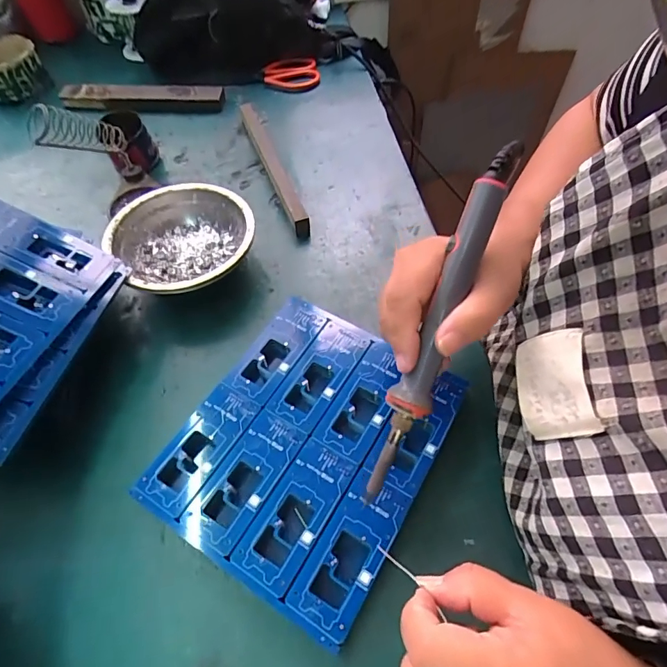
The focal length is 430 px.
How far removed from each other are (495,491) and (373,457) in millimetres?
89

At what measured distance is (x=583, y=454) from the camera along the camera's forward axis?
0.717 feet

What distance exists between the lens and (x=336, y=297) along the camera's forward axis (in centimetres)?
39.7

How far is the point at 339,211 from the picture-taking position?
1.474 ft

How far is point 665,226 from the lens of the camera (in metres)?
0.21

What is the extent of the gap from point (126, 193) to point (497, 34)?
647 mm

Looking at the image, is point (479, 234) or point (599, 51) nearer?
point (479, 234)

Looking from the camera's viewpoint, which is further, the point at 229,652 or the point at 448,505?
the point at 448,505

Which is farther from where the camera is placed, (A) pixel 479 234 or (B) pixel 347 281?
(B) pixel 347 281

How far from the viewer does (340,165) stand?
48.8cm

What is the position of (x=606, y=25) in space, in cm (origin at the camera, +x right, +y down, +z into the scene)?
(46.8, -52.9, 73.9)

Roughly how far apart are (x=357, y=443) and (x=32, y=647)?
231 millimetres

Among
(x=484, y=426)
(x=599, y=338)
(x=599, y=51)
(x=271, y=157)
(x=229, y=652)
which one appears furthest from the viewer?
(x=599, y=51)

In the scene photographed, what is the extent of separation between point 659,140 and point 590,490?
0.563 ft

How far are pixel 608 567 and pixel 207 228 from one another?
39.1 cm

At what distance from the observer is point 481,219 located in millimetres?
236

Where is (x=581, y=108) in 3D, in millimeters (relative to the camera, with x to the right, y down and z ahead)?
(201, -182, 348)

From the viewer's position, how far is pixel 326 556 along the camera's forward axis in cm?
26.2

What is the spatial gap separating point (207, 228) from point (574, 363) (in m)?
0.33

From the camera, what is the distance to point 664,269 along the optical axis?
0.21 metres

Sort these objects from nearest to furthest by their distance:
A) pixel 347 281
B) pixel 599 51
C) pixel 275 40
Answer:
pixel 347 281 → pixel 275 40 → pixel 599 51

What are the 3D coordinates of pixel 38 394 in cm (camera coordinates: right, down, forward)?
(-19.4, 4.0, 28.4)

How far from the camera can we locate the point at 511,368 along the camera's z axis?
0.33 metres
